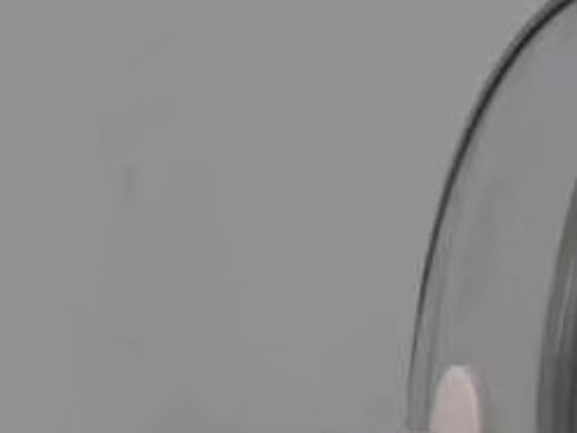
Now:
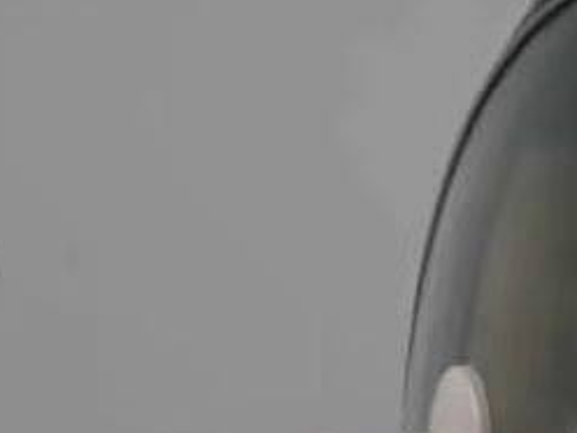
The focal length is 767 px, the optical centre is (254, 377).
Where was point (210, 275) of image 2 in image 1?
[330, 206]
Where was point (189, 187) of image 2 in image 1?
[318, 122]
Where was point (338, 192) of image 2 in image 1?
[458, 136]
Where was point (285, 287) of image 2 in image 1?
[399, 222]
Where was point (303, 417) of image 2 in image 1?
[407, 347]
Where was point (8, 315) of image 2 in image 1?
[138, 230]
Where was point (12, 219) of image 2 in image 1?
[150, 142]
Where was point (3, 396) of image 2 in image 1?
[127, 305]
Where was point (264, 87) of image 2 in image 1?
[395, 33]
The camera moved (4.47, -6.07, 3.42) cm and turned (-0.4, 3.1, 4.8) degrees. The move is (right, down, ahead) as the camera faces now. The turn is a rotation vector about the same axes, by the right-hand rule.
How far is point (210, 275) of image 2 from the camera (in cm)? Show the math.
Match in image 1: (330, 206)
Lens distortion: small
With the camera's turn undone = (330, 206) rotated by (0.4, -3.1, -4.8) degrees = (274, 197)
Shift in y = 197 − 275 = -78 px
Pixels from centre = 197 − 377 = -180 px
Depth = (focal length × move down − pixels from centre × move ahead) / shift = (767 × (-6.07) − (-180) × 3.42) / (-78) = (-4655.69 − (-615.6)) / (-78) = -4040.09 / (-78) = 51.8 cm
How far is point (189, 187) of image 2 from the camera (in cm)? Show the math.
Match in image 1: (318, 122)
Lens distortion: small
With the camera's turn undone = (318, 122) rotated by (0.4, -3.1, -4.8) degrees = (255, 114)
Shift in y = 114 − 187 = -73 px
Pixels from centre = 114 − 377 = -263 px
Depth = (focal length × move down − pixels from centre × move ahead) / shift = (767 × (-6.07) − (-263) × 3.42) / (-73) = (-4655.69 − (-899.46)) / (-73) = -3756.23 / (-73) = 51.5 cm
